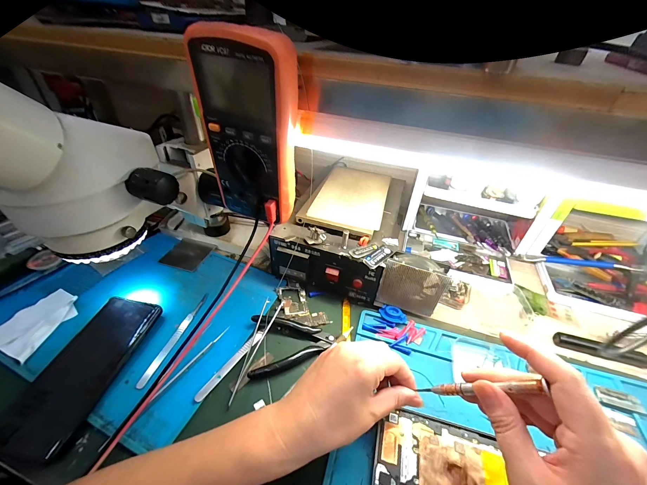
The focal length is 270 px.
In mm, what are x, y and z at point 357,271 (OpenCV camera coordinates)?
(45, 38, 360)

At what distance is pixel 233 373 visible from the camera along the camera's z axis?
315 mm

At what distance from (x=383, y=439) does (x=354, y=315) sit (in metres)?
0.150

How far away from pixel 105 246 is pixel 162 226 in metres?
0.223

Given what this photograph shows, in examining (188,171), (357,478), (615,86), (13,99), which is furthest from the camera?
(188,171)

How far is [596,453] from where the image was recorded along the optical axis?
15.0 cm

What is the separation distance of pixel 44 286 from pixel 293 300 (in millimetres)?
348

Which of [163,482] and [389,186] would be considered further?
[389,186]

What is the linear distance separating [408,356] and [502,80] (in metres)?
0.298

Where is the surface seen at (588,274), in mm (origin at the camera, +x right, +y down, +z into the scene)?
(443, 54, 456)

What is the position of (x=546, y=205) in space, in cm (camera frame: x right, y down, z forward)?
(36.0, -6.0, 43.9)

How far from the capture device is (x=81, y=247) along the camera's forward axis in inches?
10.21

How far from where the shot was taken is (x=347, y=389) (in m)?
0.222

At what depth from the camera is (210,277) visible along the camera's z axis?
427mm

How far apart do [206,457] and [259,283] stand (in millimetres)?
233

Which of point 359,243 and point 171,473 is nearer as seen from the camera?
point 171,473

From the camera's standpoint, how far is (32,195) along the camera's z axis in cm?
20.6

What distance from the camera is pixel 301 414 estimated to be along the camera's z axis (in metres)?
0.220

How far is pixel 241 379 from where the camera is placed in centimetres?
30.6

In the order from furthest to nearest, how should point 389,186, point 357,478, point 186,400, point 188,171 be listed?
point 389,186 → point 188,171 → point 186,400 → point 357,478

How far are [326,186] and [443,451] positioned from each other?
367 mm

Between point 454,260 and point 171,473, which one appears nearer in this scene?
point 171,473

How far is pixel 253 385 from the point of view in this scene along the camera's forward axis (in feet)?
1.005
